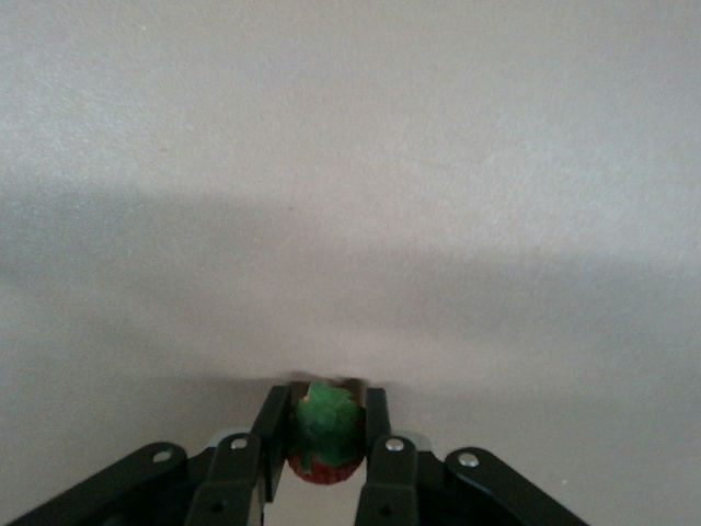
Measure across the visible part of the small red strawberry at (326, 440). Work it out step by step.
Real span ~ 3.3 cm
Endpoints: (326, 381), (326, 484)
Apparent span = 484 - 381 = 103 px
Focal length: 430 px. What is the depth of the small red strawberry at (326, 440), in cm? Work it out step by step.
Distance from the camera = focal length * real span / apparent span = 430 * 3.3 / 103 = 13.8 cm
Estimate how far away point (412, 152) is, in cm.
15.4
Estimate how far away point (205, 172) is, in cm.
14.9
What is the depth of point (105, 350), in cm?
15.4
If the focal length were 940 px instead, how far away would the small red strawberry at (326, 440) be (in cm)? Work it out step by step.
Distance from the camera = focal length * real span / apparent span = 940 * 3.3 / 103 = 30.1 cm
